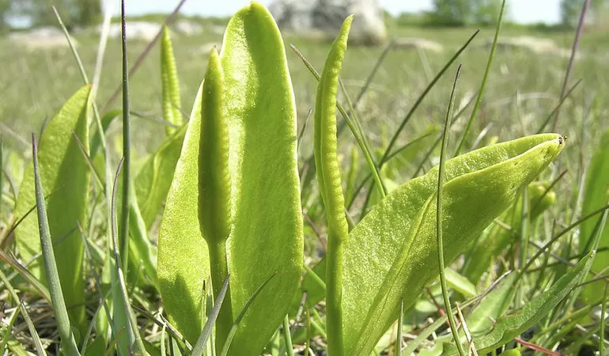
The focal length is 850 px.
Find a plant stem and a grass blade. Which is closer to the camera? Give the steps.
Plant stem: at (217, 286), depth ≈ 18.0 cm
Grass blade: at (349, 123), depth ≈ 20.4 cm
Depths: 18.0 < 20.4
Closer: plant stem
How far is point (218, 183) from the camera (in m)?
0.16
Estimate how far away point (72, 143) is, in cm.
22.7
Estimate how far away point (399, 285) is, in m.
0.18
